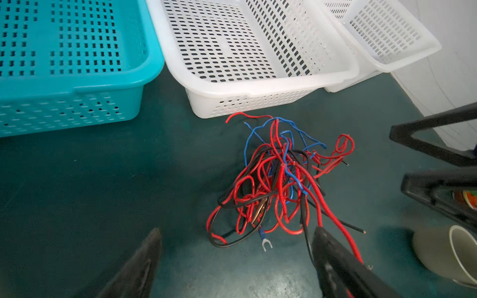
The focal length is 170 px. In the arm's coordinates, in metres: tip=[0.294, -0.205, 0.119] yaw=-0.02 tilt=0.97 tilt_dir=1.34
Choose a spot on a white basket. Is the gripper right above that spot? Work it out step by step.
White basket: pixel (250, 54)
Where the gripper would land: (204, 237)
Offset right in the picture: about 0.068 m
Offset up in the picture: about 0.301 m
Picture right, in the arm's axes = (cos(yaw), sin(yaw)) = (cos(-0.02), sin(-0.02)) = (1.000, -0.020)
Picture up, in the arm's axes = (-sin(yaw), cos(yaw)) = (0.020, 1.000)
Move = offset right * picture right + offset up * picture up = 0.068 * (1.000, -0.020) + 0.301 * (0.020, 1.000) = (0.074, 0.300) m
Target = tip + move = (0.294, -0.205) + (0.074, 0.300) = (0.368, 0.095) m
Distance to move = sqrt(0.074^2 + 0.300^2) = 0.309 m
Lined up (within 0.02 m)? 0.309 >= 0.02, so no
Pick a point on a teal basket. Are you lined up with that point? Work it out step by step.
Teal basket: pixel (82, 57)
Where the gripper would land: (204, 237)
Offset right in the picture: about -0.182 m
Offset up in the picture: about 0.204 m
Picture right, in the arm's axes = (cos(yaw), sin(yaw)) = (cos(-0.02), sin(-0.02)) = (1.000, -0.020)
Picture up, in the arm's axes = (-sin(yaw), cos(yaw)) = (0.020, 1.000)
Move = offset right * picture right + offset up * picture up = -0.182 * (1.000, -0.020) + 0.204 * (0.020, 1.000) = (-0.178, 0.208) m
Target = tip + move = (0.294, -0.205) + (-0.178, 0.208) = (0.116, 0.003) m
Distance to move = sqrt((-0.178)^2 + 0.208^2) = 0.274 m
Lined up (within 0.02 m)? 0.274 >= 0.02, so no
